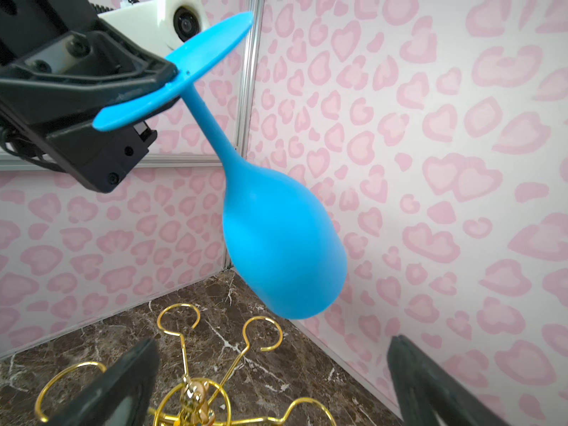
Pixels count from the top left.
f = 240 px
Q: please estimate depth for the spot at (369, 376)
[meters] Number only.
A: 0.622
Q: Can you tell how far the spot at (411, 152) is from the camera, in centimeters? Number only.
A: 50.6
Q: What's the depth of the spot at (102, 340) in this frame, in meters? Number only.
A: 0.553
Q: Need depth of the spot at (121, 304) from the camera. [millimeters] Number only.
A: 702
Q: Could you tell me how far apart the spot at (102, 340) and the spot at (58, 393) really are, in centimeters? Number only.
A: 11.9
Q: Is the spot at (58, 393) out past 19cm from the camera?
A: yes
